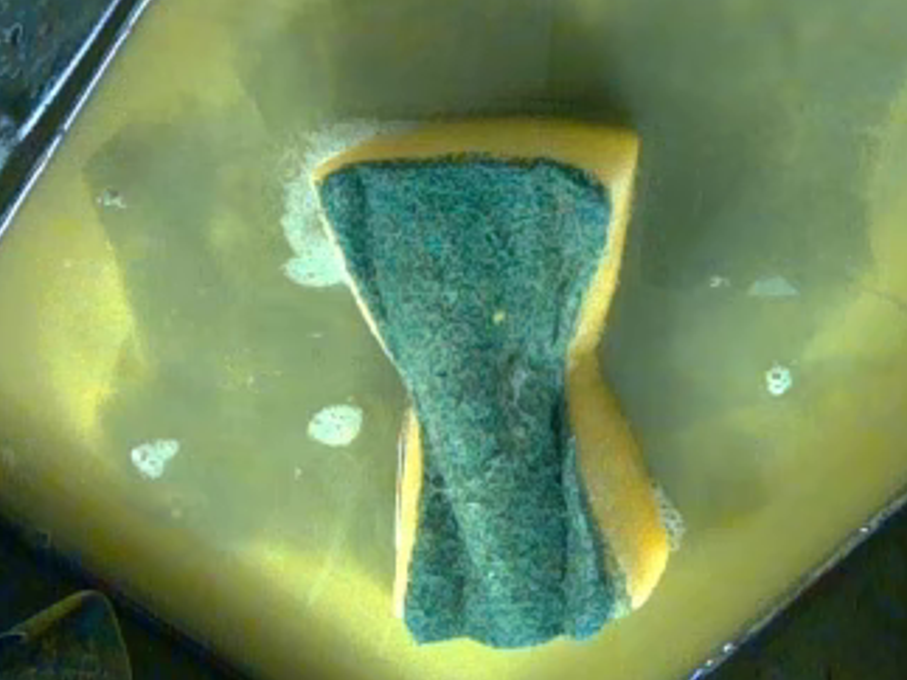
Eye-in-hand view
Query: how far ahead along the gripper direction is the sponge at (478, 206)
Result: Roughly 2.4 inches ahead of the tips.
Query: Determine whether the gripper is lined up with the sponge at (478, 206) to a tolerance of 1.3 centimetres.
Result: No
